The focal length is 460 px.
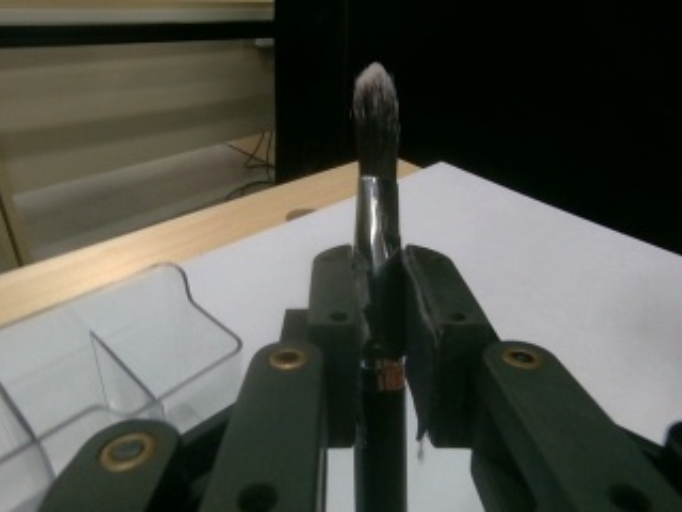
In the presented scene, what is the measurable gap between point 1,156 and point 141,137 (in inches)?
16.13

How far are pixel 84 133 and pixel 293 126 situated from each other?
617 millimetres

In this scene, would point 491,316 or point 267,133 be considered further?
point 267,133

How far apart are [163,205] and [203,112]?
1.349 ft

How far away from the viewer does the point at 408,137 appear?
52.94 inches

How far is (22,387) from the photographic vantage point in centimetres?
18.8

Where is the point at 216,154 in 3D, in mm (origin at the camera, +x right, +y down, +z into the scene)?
(-611, -496, 2257)

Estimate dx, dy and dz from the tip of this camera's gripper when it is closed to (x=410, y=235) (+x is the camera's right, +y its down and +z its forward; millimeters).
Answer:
(64, -29, 369)

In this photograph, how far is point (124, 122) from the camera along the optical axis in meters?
1.433

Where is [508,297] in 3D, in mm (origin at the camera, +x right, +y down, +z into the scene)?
(148, 37, 411)

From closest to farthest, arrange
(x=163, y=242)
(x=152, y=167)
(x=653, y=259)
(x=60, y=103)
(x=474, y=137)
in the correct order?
(x=163, y=242) < (x=653, y=259) < (x=474, y=137) < (x=60, y=103) < (x=152, y=167)

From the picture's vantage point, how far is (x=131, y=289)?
0.215 meters

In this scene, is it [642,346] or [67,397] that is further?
[642,346]

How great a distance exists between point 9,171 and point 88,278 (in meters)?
1.111

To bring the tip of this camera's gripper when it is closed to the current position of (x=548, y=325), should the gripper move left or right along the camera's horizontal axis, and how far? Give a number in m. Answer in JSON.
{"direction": "right", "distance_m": 0.164}

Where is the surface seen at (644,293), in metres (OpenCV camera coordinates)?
(0.289, 0.035, 0.441)

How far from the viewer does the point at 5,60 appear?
1.125 metres

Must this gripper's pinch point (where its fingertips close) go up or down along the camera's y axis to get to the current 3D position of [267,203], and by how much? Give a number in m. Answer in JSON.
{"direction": "up", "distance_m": 0.069}

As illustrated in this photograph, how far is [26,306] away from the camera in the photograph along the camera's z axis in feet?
1.174

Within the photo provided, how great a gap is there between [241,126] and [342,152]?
0.463 metres

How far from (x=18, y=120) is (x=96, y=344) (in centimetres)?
130.3

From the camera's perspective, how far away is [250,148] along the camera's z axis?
227.1 cm

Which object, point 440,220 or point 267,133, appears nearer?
point 440,220

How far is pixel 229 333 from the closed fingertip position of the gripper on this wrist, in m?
0.116

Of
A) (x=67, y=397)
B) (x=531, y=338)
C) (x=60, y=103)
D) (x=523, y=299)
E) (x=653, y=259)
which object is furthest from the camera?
(x=60, y=103)

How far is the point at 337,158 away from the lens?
1.632 m

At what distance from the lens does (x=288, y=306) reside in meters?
0.365
